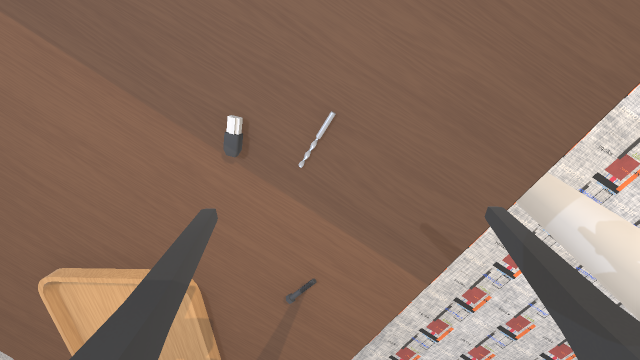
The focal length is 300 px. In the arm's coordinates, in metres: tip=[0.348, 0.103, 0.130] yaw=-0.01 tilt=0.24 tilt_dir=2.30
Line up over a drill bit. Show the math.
Drill bit: at (318, 137)
Spot straight below the gripper: (364, 132)
Offset right in the picture ≈ -0.040 m
Offset up in the picture ≈ -0.004 m
Picture right, in the arm's axes = (cos(yaw), sin(yaw)) = (cos(-0.01), sin(-0.01)) = (1.000, -0.010)
Picture up, in the arm's axes = (-sin(yaw), cos(yaw)) = (0.010, 1.000)
Move = offset right · picture right + offset up · picture up = -0.040 · (1.000, -0.010) + (-0.004) · (0.010, 1.000) = (-0.040, -0.004) m
Goal = tip + move = (0.348, 0.103) + (-0.040, -0.004) = (0.308, 0.099) m
Length of the move = √((-0.040)² + (-0.004)²) = 0.040 m
Lined up before the move (within 0.02 m)? 0.040 ≥ 0.02, so no
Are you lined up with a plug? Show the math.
Plug: at (233, 136)
Spot straight below the gripper: (364, 132)
Offset right in the picture ≈ -0.118 m
Offset up in the picture ≈ -0.003 m
Picture right, in the arm's axes = (cos(yaw), sin(yaw)) = (cos(-0.01), sin(-0.01)) = (1.000, -0.010)
Picture up, in the arm's axes = (-sin(yaw), cos(yaw)) = (0.010, 1.000)
Move = offset right · picture right + offset up · picture up = -0.118 · (1.000, -0.010) + (-0.003) · (0.010, 1.000) = (-0.118, -0.002) m
Goal = tip + move = (0.348, 0.103) + (-0.118, -0.002) = (0.230, 0.101) m
Length of the move = √((-0.118)² + (-0.002)²) = 0.118 m
Lined up (within 0.02 m)? 0.118 ≥ 0.02, so no
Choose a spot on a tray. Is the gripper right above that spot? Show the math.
Tray: at (101, 300)
Spot straight below the gripper: (364, 132)
Offset right in the picture ≈ -0.338 m
Offset up in the picture ≈ -0.230 m
Picture right, in the arm's axes = (cos(yaw), sin(yaw)) = (cos(-0.01), sin(-0.01)) = (1.000, -0.010)
Picture up, in the arm's axes = (-sin(yaw), cos(yaw)) = (0.010, 1.000)
Move = offset right · picture right + offset up · picture up = -0.338 · (1.000, -0.010) + (-0.230) · (0.010, 1.000) = (-0.340, -0.227) m
Goal = tip + move = (0.348, 0.103) + (-0.340, -0.227) = (0.008, -0.124) m
Length of the move = √((-0.340)² + (-0.227)²) = 0.409 m
Lined up (within 0.02 m)? 0.409 ≥ 0.02, so no
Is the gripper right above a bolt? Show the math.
Bolt: at (292, 297)
Spot straight below the gripper: (364, 132)
Offset right in the picture ≈ -0.072 m
Offset up in the picture ≈ -0.185 m
Picture right, in the arm's axes = (cos(yaw), sin(yaw)) = (cos(-0.01), sin(-0.01)) = (1.000, -0.010)
Picture up, in the arm's axes = (-sin(yaw), cos(yaw)) = (0.010, 1.000)
Move = offset right · picture right + offset up · picture up = -0.072 · (1.000, -0.010) + (-0.185) · (0.010, 1.000) = (-0.074, -0.184) m
Goal = tip + move = (0.348, 0.103) + (-0.074, -0.184) = (0.274, -0.081) m
Length of the move = √((-0.074)² + (-0.184)²) = 0.198 m
Lined up (within 0.02 m)? 0.198 ≥ 0.02, so no
